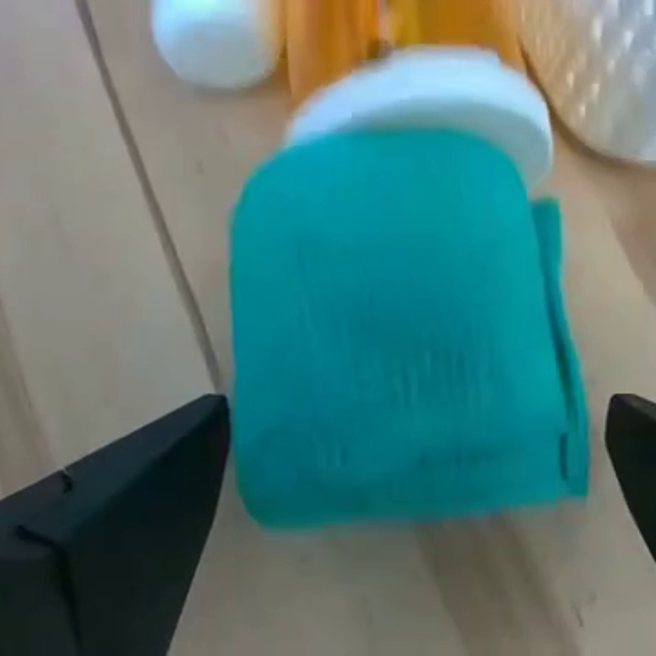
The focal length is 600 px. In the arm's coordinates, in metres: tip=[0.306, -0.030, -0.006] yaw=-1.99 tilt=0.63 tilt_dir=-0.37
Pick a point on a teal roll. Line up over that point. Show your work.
Teal roll: at (399, 356)
Spot straight below the gripper: (435, 429)
Offset right in the picture ≈ -0.006 m
Offset up in the picture ≈ 0.007 m
Picture right, in the arm's axes = (cos(yaw), sin(yaw)) = (cos(-1.99), sin(-1.99)) = (-0.407, -0.913)
Picture up, in the arm's axes = (-sin(yaw), cos(yaw)) = (0.913, -0.407)
Move = offset right · picture right + offset up · picture up = -0.006 · (-0.407, -0.913) + 0.007 · (0.913, -0.407) = (0.009, 0.003) m
Target = tip + move = (0.306, -0.030) + (0.009, 0.003) = (0.315, -0.027) m
Length of the move = √(0.009² + 0.003²) = 0.009 m
Lined up before moving (within 0.02 m)? 0.009 < 0.02, so yes
